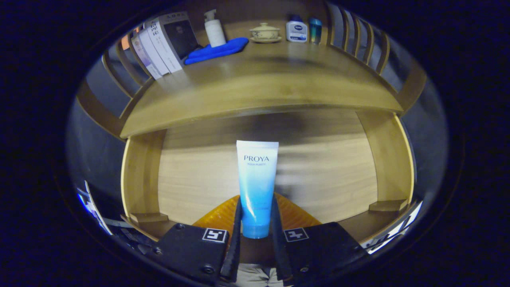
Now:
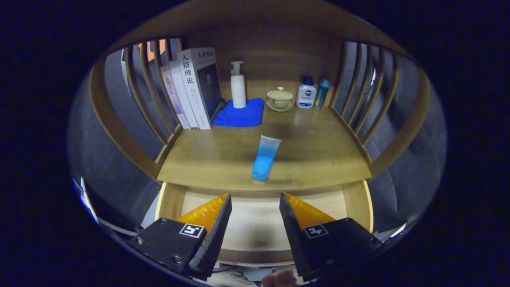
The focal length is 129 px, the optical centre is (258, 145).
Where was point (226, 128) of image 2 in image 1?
[201, 63]
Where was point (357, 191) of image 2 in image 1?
[387, 132]
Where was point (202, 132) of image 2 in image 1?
[174, 74]
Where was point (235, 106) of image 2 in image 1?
[212, 45]
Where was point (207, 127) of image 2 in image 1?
[178, 68]
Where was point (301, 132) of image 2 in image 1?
[296, 54]
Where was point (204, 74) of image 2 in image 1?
[172, 26]
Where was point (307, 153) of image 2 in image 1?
[309, 69]
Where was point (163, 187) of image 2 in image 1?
[127, 145]
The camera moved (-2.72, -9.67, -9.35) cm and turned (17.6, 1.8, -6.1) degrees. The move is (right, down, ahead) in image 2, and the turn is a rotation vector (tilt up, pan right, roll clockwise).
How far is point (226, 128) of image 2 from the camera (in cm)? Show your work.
In image 1: (201, 63)
Lens distortion: too large to triangulate
Depth by eye ≈ 35.0 cm
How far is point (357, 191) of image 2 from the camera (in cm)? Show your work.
In image 1: (387, 132)
Lens distortion: too large to triangulate
Depth by eye ≈ 23.5 cm
